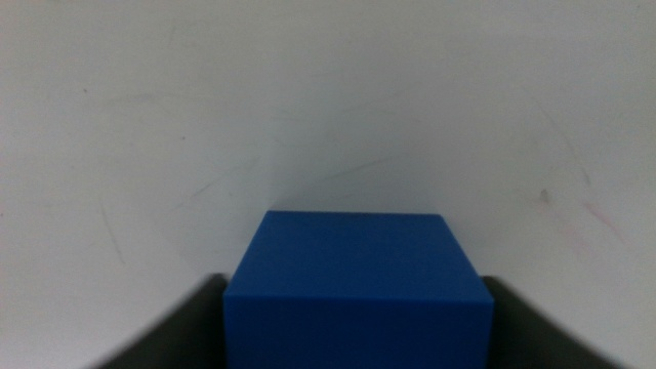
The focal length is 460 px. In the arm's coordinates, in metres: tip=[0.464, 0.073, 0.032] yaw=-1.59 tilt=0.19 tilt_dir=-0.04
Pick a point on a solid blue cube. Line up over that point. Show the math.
Solid blue cube: pixel (356, 293)
Going straight down, the gripper lands at: (349, 311)
Offset right in the picture ≈ 0.000 m
Offset up in the picture ≈ 0.015 m
Picture right, in the arm's axes = (cos(yaw), sin(yaw)) = (cos(-1.59), sin(-1.59)) = (-0.019, -1.000)
Picture up, in the arm's axes = (-sin(yaw), cos(yaw)) = (1.000, -0.019)
Move = offset right × picture right + offset up × picture up = 0.000 × (-0.019, -1.000) + 0.015 × (1.000, -0.019) = (0.015, 0.000) m
New position = tip + move = (0.464, 0.073) + (0.015, 0.000) = (0.479, 0.073) m
Length of the move = √(0.015² + 0.000²) = 0.015 m
Lined up before moving (within 0.02 m)? 0.015 < 0.02, so yes
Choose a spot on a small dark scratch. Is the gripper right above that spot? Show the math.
Small dark scratch: pixel (113, 236)
Going straight down, the gripper lands at: (349, 311)
Offset right in the picture ≈ -0.071 m
Offset up in the picture ≈ 0.014 m
Picture right, in the arm's axes = (cos(yaw), sin(yaw)) = (cos(-1.59), sin(-1.59)) = (-0.019, -1.000)
Picture up, in the arm's axes = (-sin(yaw), cos(yaw)) = (1.000, -0.019)
Move = offset right × picture right + offset up × picture up = -0.071 × (-0.019, -1.000) + 0.014 × (1.000, -0.019) = (0.015, 0.071) m
New position = tip + move = (0.464, 0.073) + (0.015, 0.071) = (0.479, 0.144) m
Length of the move = √(0.015² + 0.071²) = 0.073 m
Lined up (within 0.02 m)? 0.073 ≥ 0.02, so no
